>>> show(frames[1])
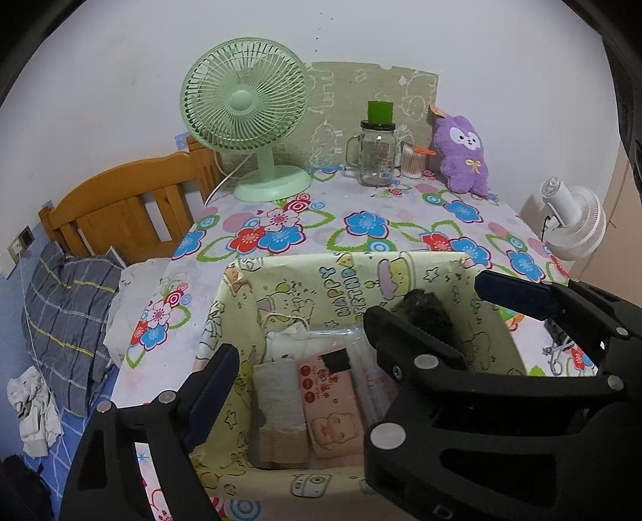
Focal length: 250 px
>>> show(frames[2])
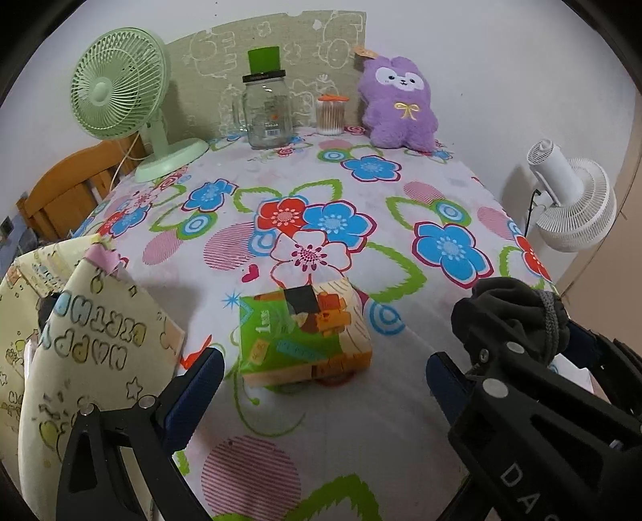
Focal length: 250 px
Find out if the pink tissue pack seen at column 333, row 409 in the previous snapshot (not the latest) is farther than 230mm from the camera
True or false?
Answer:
False.
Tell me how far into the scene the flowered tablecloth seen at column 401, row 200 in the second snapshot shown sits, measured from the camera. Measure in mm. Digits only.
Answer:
256
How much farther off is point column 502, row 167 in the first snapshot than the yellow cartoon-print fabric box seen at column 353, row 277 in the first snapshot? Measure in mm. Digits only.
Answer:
381
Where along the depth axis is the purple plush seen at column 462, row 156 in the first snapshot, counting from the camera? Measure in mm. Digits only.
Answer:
456
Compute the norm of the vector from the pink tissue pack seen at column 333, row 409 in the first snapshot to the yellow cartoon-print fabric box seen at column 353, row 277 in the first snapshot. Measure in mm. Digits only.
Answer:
101
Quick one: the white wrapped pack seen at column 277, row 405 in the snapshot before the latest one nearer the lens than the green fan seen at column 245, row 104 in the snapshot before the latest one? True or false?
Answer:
True.
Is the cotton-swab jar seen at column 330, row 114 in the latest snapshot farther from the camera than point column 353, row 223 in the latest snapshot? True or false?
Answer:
True.
